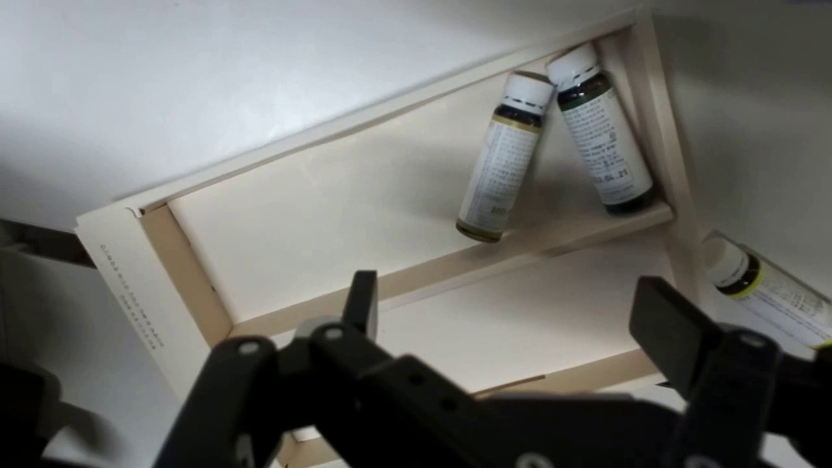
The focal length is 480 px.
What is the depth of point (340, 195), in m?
0.251
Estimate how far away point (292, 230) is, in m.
0.259
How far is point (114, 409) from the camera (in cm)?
30.6
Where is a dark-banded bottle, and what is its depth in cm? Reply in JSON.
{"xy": [608, 143], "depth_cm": 21.2}
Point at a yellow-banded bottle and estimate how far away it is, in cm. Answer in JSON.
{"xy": [500, 169], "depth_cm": 22.2}
